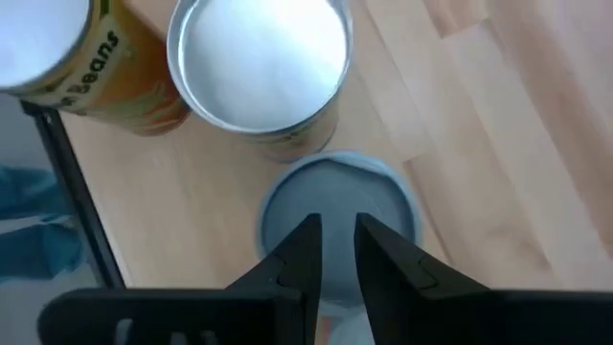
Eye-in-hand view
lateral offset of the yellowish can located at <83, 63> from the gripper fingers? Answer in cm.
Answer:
Left by 10.5 cm.
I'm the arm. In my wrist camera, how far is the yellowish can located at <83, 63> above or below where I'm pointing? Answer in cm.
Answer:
Up by 5.4 cm.
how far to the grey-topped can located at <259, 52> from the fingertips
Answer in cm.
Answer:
6.9 cm.
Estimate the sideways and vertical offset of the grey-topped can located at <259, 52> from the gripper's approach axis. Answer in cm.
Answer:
Left by 3.0 cm, then up by 5.7 cm.
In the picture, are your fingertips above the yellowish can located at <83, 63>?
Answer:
No.
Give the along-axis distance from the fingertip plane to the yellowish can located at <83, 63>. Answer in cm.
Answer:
3.9 cm.
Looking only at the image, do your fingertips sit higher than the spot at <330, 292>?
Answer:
Yes.
